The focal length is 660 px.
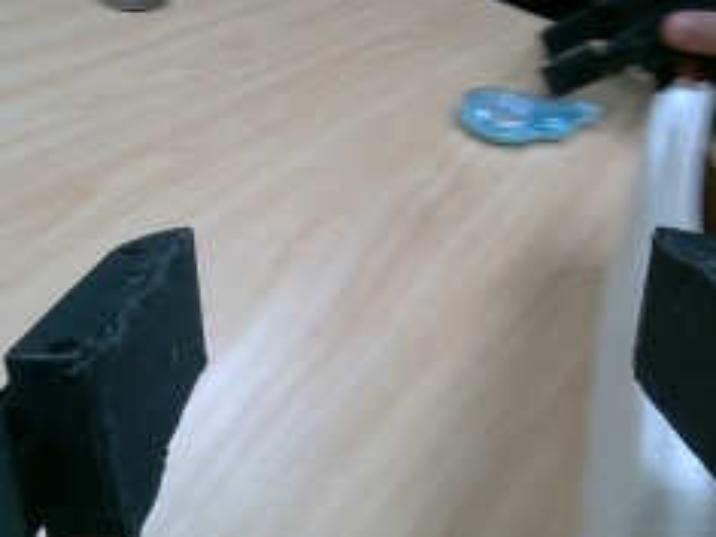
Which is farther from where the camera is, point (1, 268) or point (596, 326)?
point (596, 326)

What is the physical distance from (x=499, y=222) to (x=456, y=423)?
13.1 cm

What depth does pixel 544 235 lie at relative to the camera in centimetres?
33.7

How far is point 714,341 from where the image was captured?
0.277ft

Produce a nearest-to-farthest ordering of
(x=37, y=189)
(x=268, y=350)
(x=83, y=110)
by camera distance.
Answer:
(x=268, y=350), (x=37, y=189), (x=83, y=110)

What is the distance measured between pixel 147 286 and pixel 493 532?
6.63 inches

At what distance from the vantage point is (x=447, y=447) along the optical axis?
23.4cm

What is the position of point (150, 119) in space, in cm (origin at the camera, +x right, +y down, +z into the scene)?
(-11.3, -8.1, 36.5)

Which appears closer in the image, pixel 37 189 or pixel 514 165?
pixel 37 189

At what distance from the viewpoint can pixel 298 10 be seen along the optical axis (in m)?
0.502

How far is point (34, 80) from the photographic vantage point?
37.8cm

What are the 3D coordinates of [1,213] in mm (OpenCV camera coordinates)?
(-156, -24, 293)

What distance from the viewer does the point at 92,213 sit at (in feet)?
0.989

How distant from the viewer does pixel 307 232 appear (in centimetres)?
31.2

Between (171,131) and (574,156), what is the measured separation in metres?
0.236

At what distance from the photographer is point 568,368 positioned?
271 mm

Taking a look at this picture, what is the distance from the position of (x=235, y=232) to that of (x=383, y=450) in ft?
0.420

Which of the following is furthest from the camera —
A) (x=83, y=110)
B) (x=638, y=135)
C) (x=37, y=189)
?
(x=638, y=135)

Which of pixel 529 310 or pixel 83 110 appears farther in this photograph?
pixel 83 110

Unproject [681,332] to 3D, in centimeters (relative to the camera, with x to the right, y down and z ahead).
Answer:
(4.5, 0.9, 9.1)

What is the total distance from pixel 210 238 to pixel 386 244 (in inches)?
3.20

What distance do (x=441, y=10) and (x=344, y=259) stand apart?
327mm

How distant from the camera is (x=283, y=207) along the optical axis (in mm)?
324
